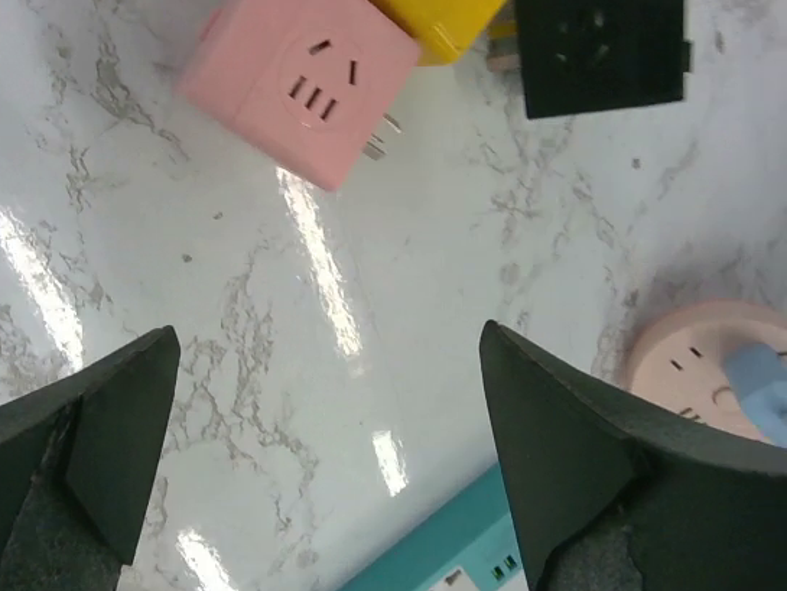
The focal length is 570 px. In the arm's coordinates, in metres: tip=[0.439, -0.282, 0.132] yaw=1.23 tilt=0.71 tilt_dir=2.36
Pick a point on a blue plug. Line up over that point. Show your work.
Blue plug: pixel (755, 372)
Spot straight below the gripper: (244, 249)
Error right in the image: about 0.254 m
Error up in the image: about -0.073 m
Image right, in the arm's axes = (cos(yaw), sin(yaw)) = (cos(1.23), sin(1.23)) = (0.334, 0.942)
Image up, in the arm's axes = (-sin(yaw), cos(yaw)) = (-0.942, 0.334)
Move = error right * image right + error up * image up = 0.254 * (0.334, 0.942) + (-0.073) * (-0.942, 0.334) = (0.154, 0.215) m
Target = tip + move = (0.439, -0.282) + (0.154, 0.215) = (0.593, -0.067) m
Distance to move = sqrt(0.154^2 + 0.215^2) = 0.264 m
Lined up before moving (within 0.02 m)? 0.264 >= 0.02, so no
